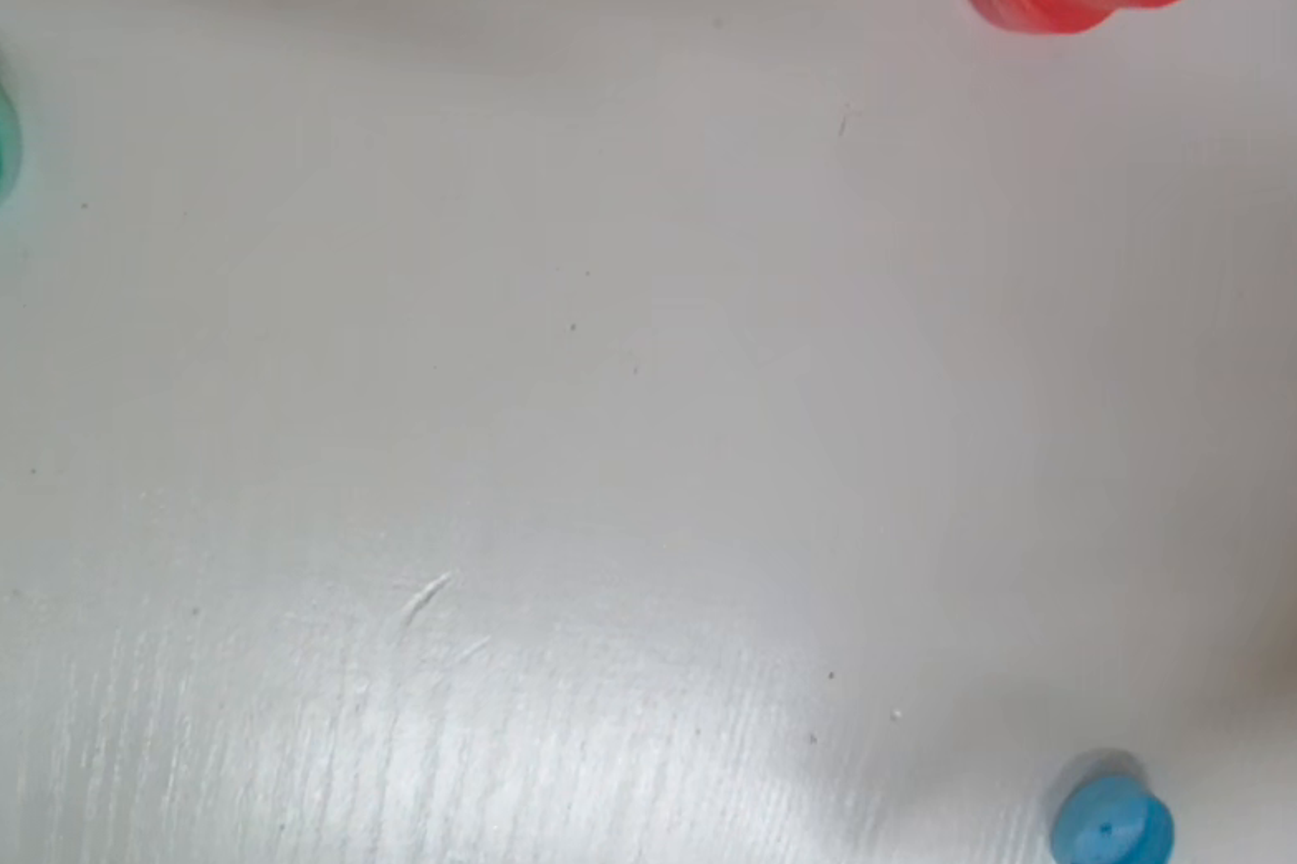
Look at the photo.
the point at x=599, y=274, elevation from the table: 0.0 cm
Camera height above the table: 18.4 cm
